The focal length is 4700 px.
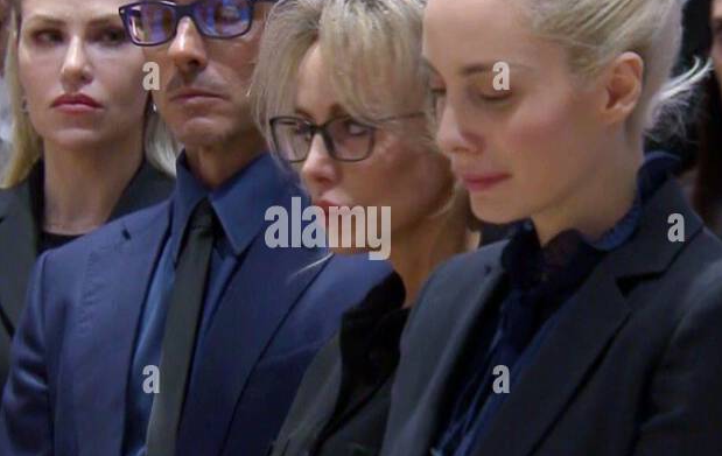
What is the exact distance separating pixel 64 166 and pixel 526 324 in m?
1.41

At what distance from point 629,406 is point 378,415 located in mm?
537

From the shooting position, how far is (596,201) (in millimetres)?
4639

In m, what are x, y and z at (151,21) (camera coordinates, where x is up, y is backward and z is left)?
(0.24, -5.54, 0.25)

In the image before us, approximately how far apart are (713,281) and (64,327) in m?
1.34

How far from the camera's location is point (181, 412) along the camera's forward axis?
17.9ft

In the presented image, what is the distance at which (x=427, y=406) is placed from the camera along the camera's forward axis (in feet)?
15.4

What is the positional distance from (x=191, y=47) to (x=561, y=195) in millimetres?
956

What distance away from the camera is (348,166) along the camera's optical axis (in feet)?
16.6

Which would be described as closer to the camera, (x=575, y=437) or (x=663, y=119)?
(x=575, y=437)

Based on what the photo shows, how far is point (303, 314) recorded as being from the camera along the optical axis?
5.42 m

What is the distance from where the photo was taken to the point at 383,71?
4987mm

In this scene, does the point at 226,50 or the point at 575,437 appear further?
the point at 226,50

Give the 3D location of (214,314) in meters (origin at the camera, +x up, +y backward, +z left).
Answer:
(-0.10, -5.52, 0.17)

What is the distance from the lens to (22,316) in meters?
5.66

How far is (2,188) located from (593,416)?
6.01 feet

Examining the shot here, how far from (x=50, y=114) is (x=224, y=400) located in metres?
0.61

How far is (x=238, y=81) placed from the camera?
5505 millimetres

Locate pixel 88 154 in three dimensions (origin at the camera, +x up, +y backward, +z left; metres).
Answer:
(0.09, -5.91, 0.34)

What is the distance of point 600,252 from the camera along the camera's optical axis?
4592 mm
